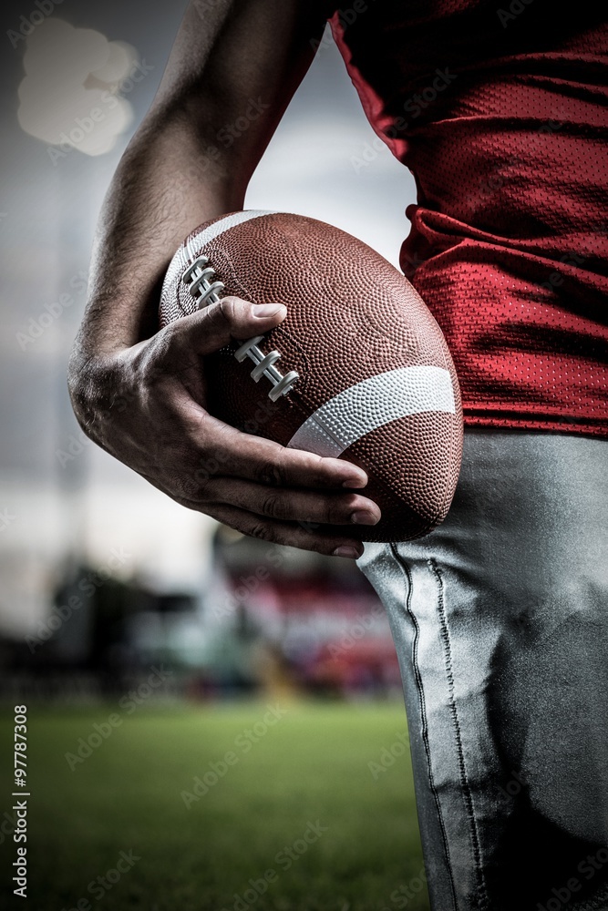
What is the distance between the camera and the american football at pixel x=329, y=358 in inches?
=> 29.7
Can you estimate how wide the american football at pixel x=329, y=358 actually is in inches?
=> 5.8
